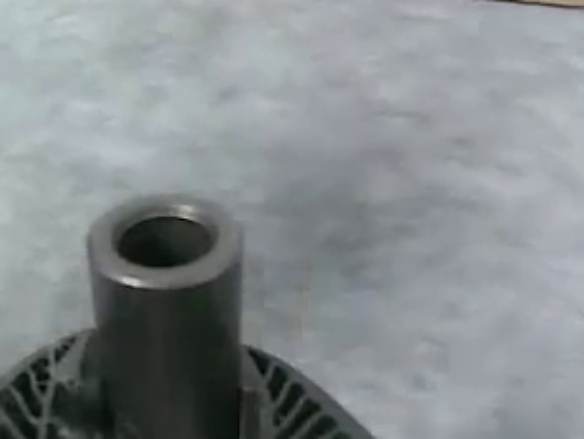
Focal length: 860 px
> Depth of the grey tabletop at x=548, y=242 minus depth of point x=232, y=303? No need to be exact. Reply in plain English.
About 15 cm further away.
> Estimate how far from the lens the black sleeve at x=167, y=317 is. No need to be exact. Reply in plain English.
Roughly 11 cm.
> Estimate depth: point x=115, y=4. No need to be exact. Reply in plain English.
33 cm, roughly.
> How far do you reckon the grey tabletop at x=548, y=242 is from the black sleeve at x=167, y=317? No need to be exact. Reply in plain English.
My estimate is 18 cm.
> Work out how far point x=6, y=238 is from the camera's viewpoint. No need to be exact. Reply in plain English.
It's roughly 28 cm from the lens.
> Depth to point x=517, y=204, please. No need to be exact. Reply in plain English.
Roughly 28 cm.
> what's the real distance point x=6, y=238 to point x=232, y=303
No need to be exact. Reply in plain English.
It comes to 19 cm.
> How far away from the viewer does point x=8, y=14 sit? No need to be exact. Reply in plain English.
33 cm, roughly.
